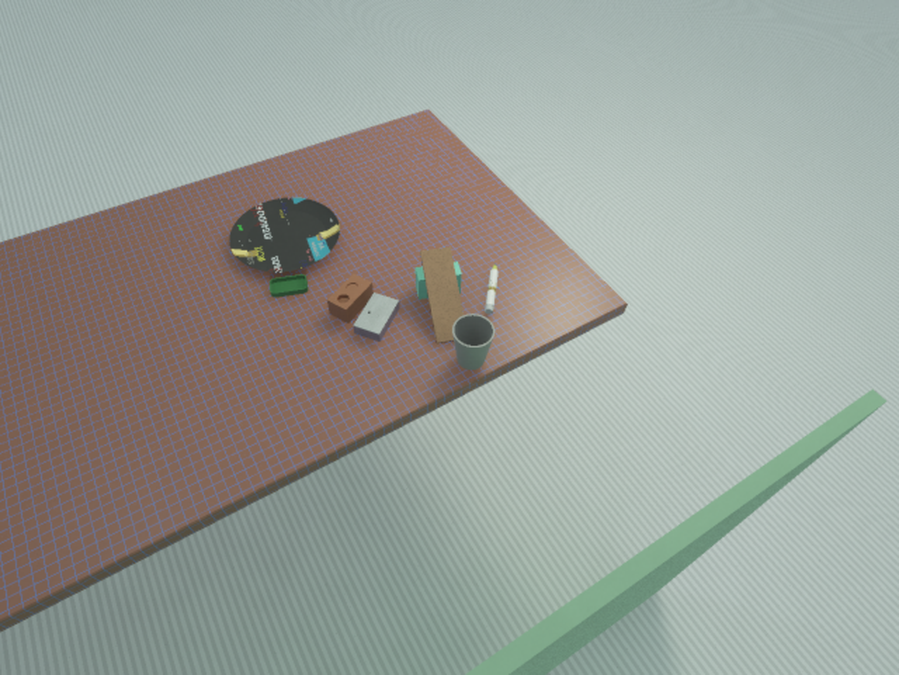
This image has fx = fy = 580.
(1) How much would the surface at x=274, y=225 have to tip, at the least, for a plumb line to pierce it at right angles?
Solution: Approx. 0°
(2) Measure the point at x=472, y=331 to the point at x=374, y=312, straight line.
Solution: Approx. 17 centimetres
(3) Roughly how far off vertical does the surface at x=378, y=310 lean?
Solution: Approx. 90°
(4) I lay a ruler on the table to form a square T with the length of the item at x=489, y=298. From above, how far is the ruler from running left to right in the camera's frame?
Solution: Approx. 6°
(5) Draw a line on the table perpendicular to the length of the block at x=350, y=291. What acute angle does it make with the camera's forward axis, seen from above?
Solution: Approx. 58°
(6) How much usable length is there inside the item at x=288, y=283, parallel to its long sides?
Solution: Approx. 6 centimetres
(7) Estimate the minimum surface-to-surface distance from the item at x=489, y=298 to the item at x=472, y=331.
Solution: Approx. 7 centimetres
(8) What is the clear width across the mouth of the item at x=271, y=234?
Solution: Approx. 20 centimetres
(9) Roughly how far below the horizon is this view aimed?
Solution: Approx. 53°
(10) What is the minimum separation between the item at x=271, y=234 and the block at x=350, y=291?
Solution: Approx. 9 centimetres
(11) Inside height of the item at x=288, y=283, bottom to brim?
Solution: Approx. 1 centimetre
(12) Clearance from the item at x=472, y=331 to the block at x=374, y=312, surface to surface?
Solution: Approx. 13 centimetres
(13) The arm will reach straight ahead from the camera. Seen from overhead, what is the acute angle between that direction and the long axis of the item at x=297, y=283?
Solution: Approx. 75°
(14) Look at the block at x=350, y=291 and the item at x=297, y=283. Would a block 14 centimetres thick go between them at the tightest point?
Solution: No
